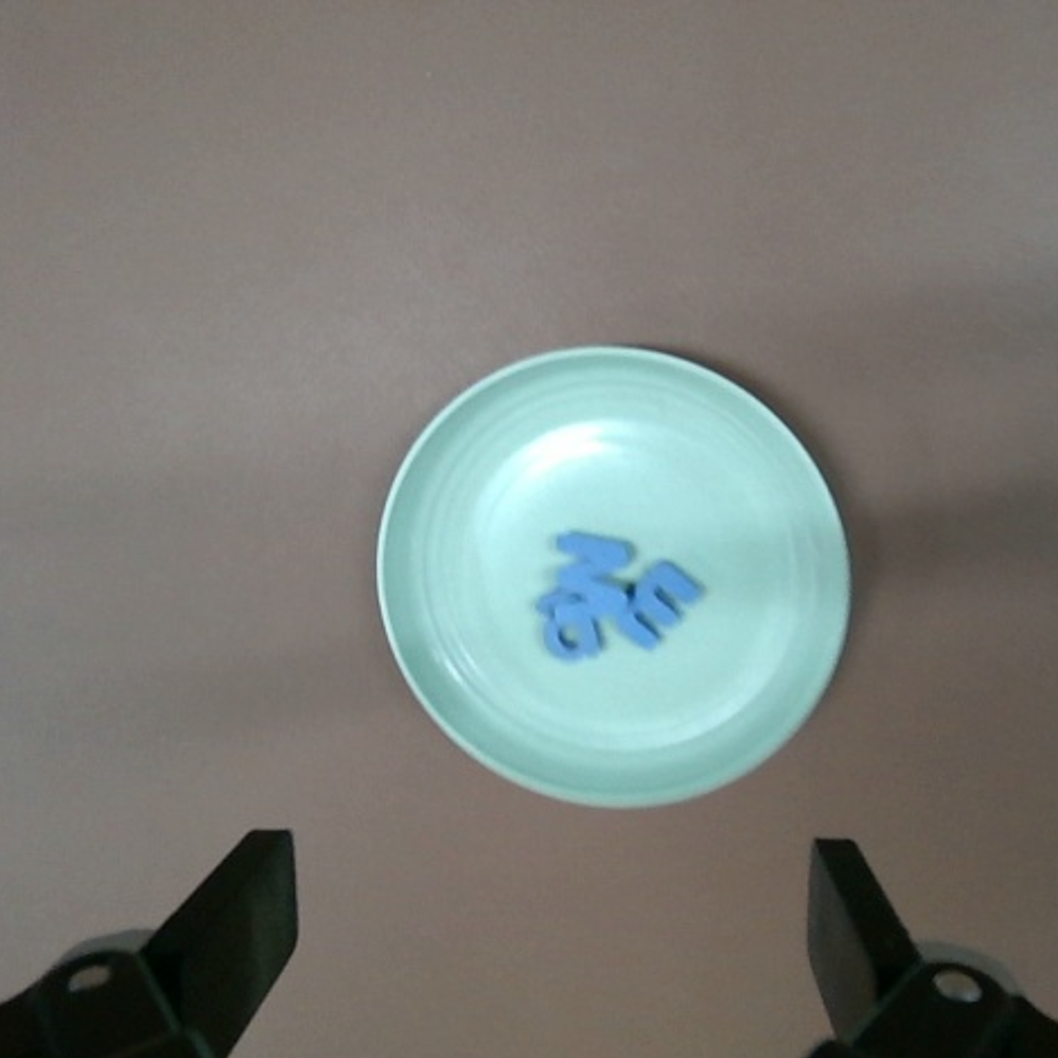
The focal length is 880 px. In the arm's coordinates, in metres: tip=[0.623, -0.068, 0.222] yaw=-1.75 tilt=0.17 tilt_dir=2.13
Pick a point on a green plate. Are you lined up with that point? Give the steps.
Green plate: pixel (610, 441)
Where the gripper would land: (652, 589)
Error right in the picture ≈ -0.018 m
Error up in the picture ≈ 0.064 m
Picture right, in the arm's axes = (cos(yaw), sin(yaw)) = (cos(-1.75), sin(-1.75)) = (-0.178, -0.984)
Picture up, in the arm's axes = (-sin(yaw), cos(yaw)) = (0.984, -0.178)
Move = error right × picture right + error up × picture up = -0.018 × (-0.178, -0.984) + 0.064 × (0.984, -0.178) = (0.066, 0.006) m
New position = tip + move = (0.623, -0.068) + (0.066, 0.006) = (0.689, -0.062) m
Distance to move = √(0.066² + 0.006²) = 0.066 m
Lined up (within 0.02 m)? 0.066 ≥ 0.02, so no
